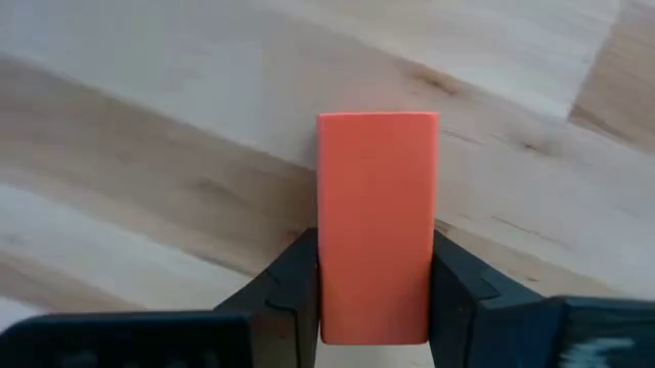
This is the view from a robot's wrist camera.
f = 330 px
Input: Depth estimate for the red-orange block near x=378, y=225, please. [centimeters] Tell me briefly.
Output: 7.9 centimetres, roughly.
Input: Is pixel x=567, y=97 or is pixel x=142, y=318 the farther one from the camera? Tell me briefly.
Output: Pixel x=567, y=97 is the more distant one.
Input: What is the distance between the camera and pixel x=492, y=241? [centimeters] Tell me briefly.
Output: It's 11.0 centimetres away.
Input: the depth at pixel x=561, y=146? [centimeters] Tell me briefly.
Output: Somewhere near 10.3 centimetres.
Input: Determine whether pixel x=368, y=189 is positioned at a distance of less than 10 centimetres from the camera. Reply YES or NO.
Output: YES
Input: Less than 4 centimetres from the camera: is that where pixel x=442, y=307 is? Reply YES or NO.
Output: NO
Input: If I'm looking through this camera, how far away is pixel x=243, y=193? [centimeters] Tell me briefly.
Output: Depth: 11.3 centimetres.
